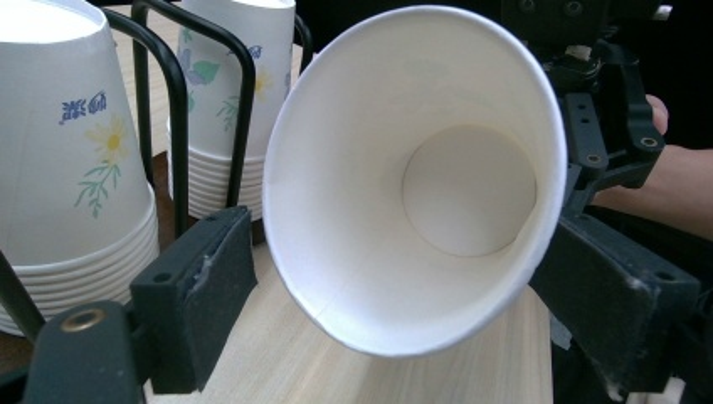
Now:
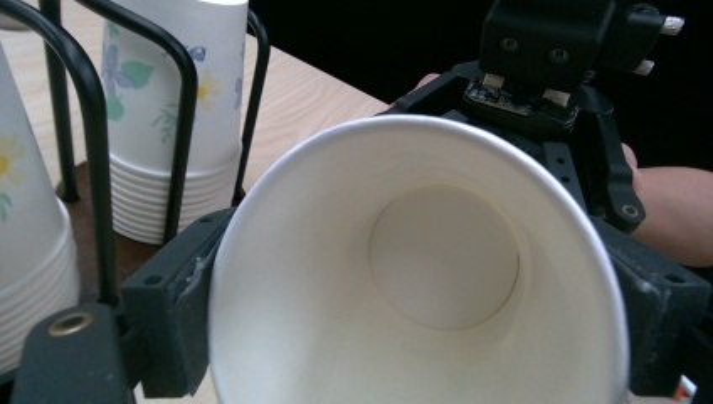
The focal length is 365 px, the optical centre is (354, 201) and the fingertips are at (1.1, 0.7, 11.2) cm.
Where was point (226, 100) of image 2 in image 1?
[277, 92]
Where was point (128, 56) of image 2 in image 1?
[199, 57]
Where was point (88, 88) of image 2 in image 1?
[175, 82]
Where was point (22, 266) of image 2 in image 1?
[121, 229]
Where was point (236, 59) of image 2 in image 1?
[285, 56]
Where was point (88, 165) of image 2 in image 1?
[170, 150]
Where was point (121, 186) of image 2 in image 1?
[192, 171]
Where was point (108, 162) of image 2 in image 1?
[187, 143]
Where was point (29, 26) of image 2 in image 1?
[132, 35]
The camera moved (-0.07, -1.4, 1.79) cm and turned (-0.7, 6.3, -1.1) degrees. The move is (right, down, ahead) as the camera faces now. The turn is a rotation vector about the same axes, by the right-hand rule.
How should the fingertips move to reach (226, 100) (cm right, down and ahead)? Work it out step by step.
Same point in image 1: (277, 92)
Lens distortion: small
Corrected for the turn = (277, 92) rotated by (0.7, -6.3, 1.1) degrees = (236, 82)
Shift in y = 82 - 100 = -18 px
Pixels from centre = 82 - 201 = -119 px
Depth = (focal length * move down - pixels from centre * move ahead) / shift = (365 * (-1.4) - (-119) * 1.79) / (-18) = (-511 - (-213.01)) / (-18) = -297.99 / (-18) = 16.6 cm
Right of the camera = (x - centre x) * depth / focal length = (226 - 354) * 16.6 / 365 = -5.8 cm
Down from the camera = (y - centre y) * depth / focal length = (100 - 201) * 16.6 / 365 = -4.6 cm
From the fingertips = (right, down, depth) - fingertips = (-5.8, -4.6, 16.6) - (1.1, 0.7, 11.2) = (-6.9, -5.3, 5.4) cm
Is that point where the fingertips would close? no
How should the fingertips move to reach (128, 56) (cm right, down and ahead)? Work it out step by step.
Same point in image 1: (199, 57)
Lens distortion: small
Corrected for the turn = (199, 57) rotated by (0.7, -6.3, 1.1) degrees = (151, 40)
Shift in x = 151 - 128 = 23 px
Pixels from centre = 151 - 354 = -203 px
Depth = (focal length * move right - pixels from centre * move ahead) / shift = (365 * (-0.07) - (-203) * 1.79) / 23 = (-25.55 - (-363.37)) / 23 = 337.82 / 23 = 14.7 cm
Right of the camera = (x - centre x) * depth / focal length = (128 - 354) * 14.7 / 365 = -9.1 cm
Down from the camera = (y - centre y) * depth / focal length = (56 - 201) * 14.7 / 365 = -5.8 cm
From the fingertips = (right, down, depth) - fingertips = (-9.1, -5.8, 14.7) - (1.1, 0.7, 11.2) = (-10.2, -6.5, 3.5) cm
Is that point where the fingertips would close? no
